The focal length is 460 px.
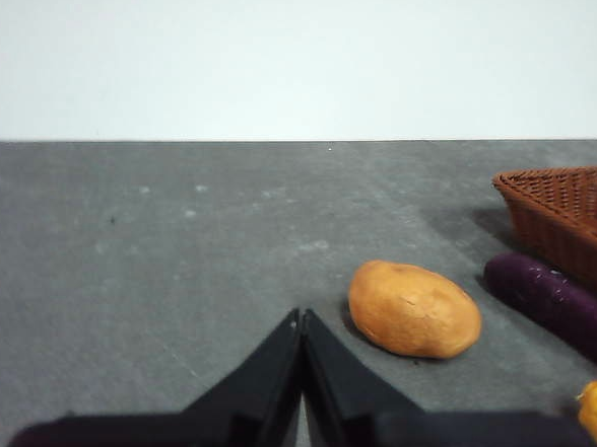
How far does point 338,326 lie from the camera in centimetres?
35.2

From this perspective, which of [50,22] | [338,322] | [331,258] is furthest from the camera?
[50,22]

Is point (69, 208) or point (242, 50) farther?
point (242, 50)

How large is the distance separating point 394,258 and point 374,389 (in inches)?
14.73

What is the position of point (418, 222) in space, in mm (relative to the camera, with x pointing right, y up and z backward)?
(139, 1, -531)

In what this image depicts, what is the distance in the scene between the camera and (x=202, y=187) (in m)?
0.571

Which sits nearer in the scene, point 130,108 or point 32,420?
point 32,420

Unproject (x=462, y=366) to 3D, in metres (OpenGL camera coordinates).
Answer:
(0.116, -0.102, -0.325)

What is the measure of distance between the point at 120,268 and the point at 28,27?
15.78 inches

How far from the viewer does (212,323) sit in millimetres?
339

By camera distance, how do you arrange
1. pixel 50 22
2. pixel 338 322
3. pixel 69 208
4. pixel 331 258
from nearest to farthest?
1. pixel 338 322
2. pixel 331 258
3. pixel 69 208
4. pixel 50 22

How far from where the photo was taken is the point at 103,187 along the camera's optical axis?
541 millimetres

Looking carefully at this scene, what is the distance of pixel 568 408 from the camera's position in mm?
297

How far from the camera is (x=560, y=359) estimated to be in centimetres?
34.1

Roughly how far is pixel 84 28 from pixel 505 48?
2.160 ft

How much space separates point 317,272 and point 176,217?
171 millimetres

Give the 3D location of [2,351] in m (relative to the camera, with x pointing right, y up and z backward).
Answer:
(-0.190, -0.082, -0.297)

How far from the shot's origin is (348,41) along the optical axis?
2.344 feet

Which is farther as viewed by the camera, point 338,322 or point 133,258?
point 133,258

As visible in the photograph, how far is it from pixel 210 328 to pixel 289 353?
9.61 inches

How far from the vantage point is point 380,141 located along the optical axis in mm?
815

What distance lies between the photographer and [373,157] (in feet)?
2.414

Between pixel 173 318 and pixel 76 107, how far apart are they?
0.444 meters
